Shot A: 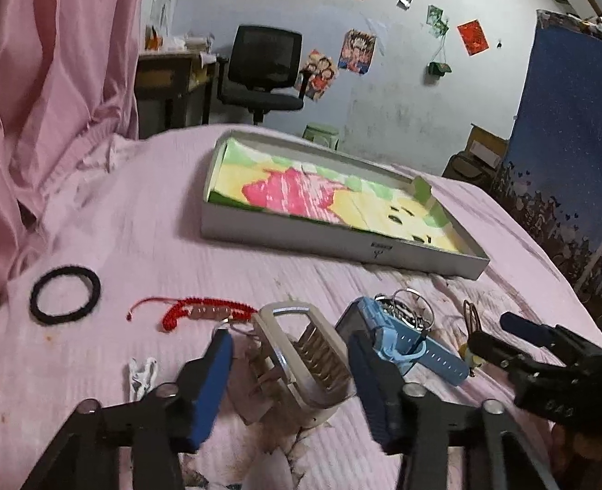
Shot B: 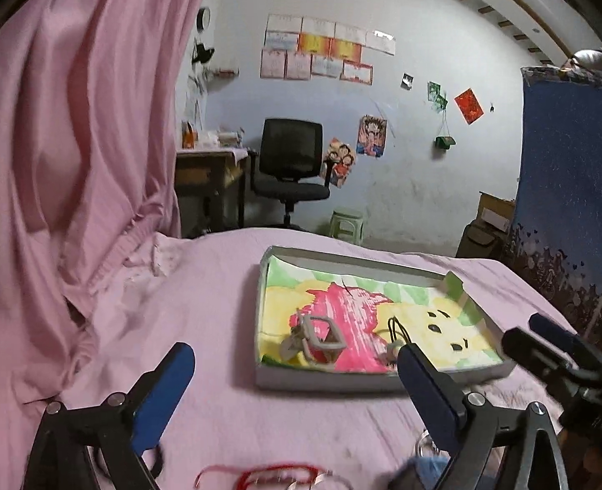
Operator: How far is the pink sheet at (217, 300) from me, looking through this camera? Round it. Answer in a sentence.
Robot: It's roughly 30 centimetres from the lens.
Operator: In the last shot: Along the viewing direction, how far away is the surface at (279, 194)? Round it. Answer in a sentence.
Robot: The surface at (279, 194) sits about 158 centimetres away.
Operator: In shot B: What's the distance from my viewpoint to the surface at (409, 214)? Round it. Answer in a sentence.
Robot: It's 233 centimetres away.
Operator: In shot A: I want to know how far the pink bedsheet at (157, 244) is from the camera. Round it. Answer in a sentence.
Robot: The pink bedsheet at (157, 244) sits about 21 centimetres away.
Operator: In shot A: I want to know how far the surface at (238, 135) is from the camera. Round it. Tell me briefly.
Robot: Somewhere near 41 centimetres.
